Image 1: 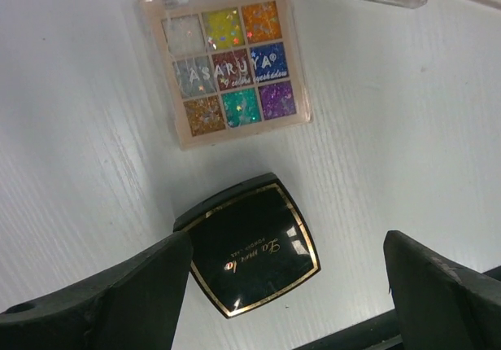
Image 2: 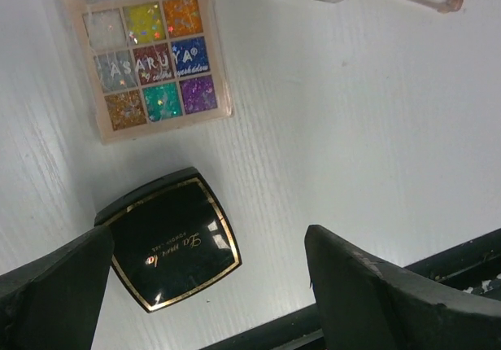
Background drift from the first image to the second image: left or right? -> left
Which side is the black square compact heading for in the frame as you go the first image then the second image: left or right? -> left
